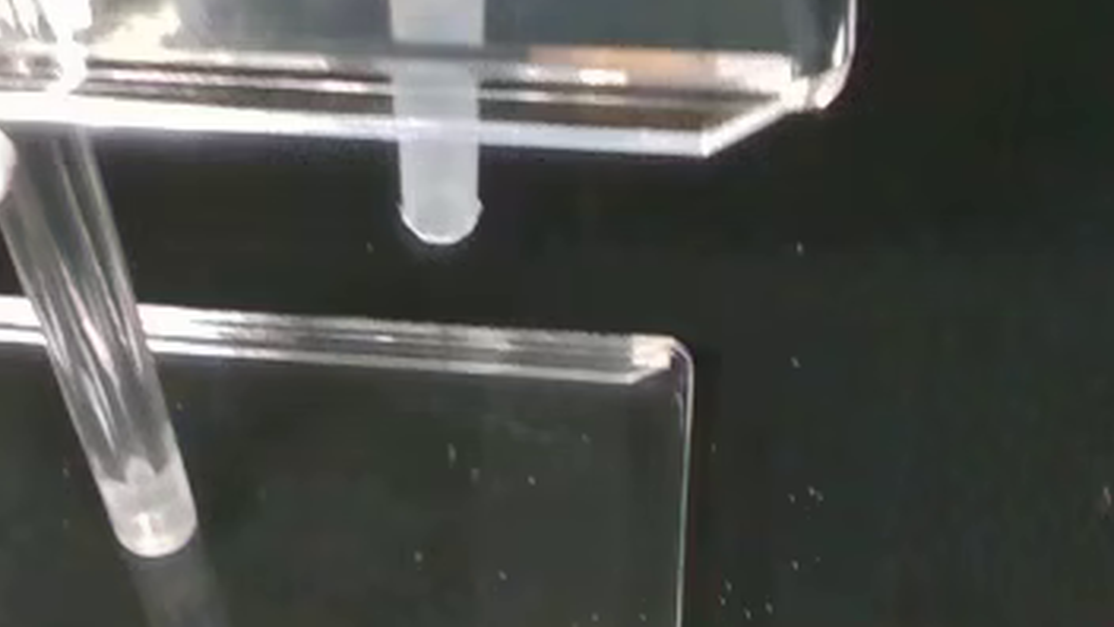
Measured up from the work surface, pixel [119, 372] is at 65mm.
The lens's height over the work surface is 330mm.
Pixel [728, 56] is 184mm above the work surface.
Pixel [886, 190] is 0mm above the work surface.
